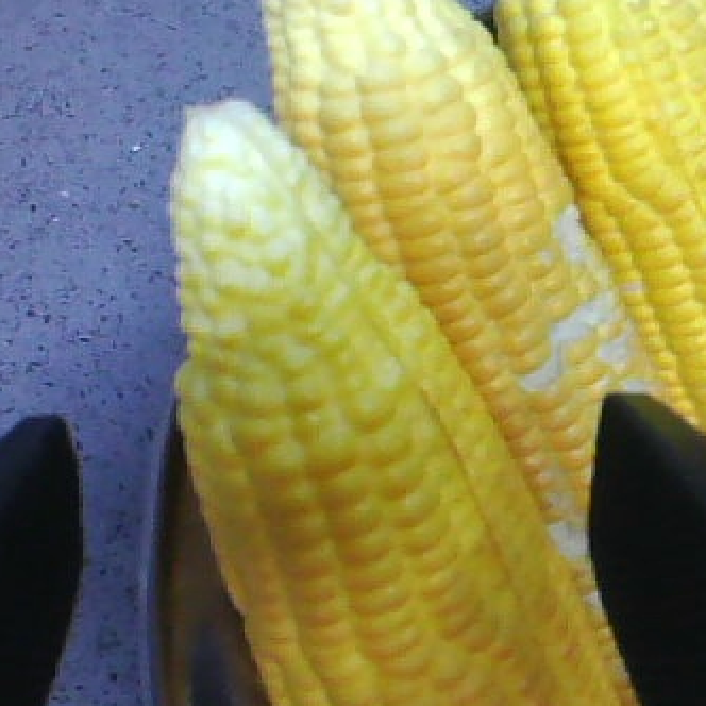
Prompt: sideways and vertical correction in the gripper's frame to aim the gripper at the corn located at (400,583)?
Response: right 0.9 cm, then down 2.3 cm

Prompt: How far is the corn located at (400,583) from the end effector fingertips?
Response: 2.6 cm

